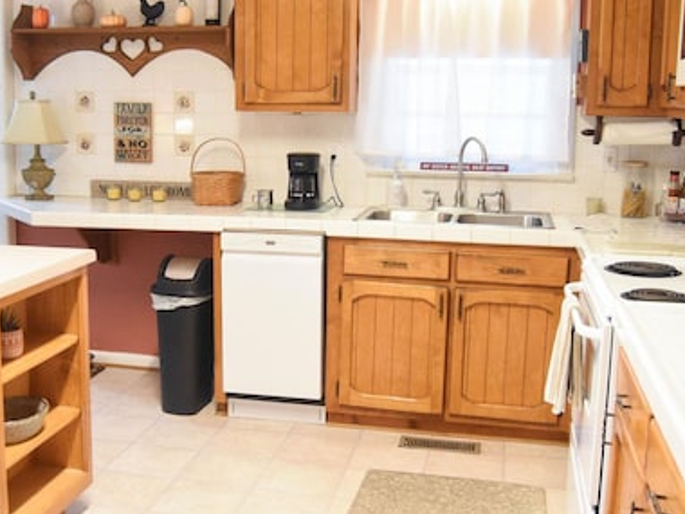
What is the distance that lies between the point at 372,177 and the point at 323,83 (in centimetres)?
58

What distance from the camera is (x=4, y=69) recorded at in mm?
4568

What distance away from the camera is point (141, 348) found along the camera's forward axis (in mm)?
4752

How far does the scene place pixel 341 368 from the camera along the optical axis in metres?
3.93

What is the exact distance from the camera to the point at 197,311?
4005 mm

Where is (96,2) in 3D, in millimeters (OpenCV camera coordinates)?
(-1273, -1316, 4523)

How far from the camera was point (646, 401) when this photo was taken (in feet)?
6.03

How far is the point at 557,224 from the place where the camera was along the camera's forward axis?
3913 mm

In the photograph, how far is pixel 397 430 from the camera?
13.1 feet

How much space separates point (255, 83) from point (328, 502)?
1.88 m

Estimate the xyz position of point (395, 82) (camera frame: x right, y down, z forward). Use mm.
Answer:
(250, -830, 4261)

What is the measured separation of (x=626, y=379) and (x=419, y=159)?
91.3 inches

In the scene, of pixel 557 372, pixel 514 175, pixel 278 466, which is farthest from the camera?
pixel 514 175

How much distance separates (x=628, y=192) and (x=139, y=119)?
2.41 metres

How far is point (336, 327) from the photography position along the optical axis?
3.90 metres

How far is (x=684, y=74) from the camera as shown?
3035 mm

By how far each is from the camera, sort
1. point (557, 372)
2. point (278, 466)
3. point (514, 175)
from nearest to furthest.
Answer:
1. point (557, 372)
2. point (278, 466)
3. point (514, 175)

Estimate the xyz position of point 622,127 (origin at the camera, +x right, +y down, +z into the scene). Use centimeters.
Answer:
(118, -55, 388)

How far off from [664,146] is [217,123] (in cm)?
211

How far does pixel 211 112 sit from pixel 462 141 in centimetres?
126

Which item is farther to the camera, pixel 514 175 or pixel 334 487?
pixel 514 175

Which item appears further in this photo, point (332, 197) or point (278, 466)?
point (332, 197)

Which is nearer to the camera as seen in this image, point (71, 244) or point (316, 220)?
point (316, 220)
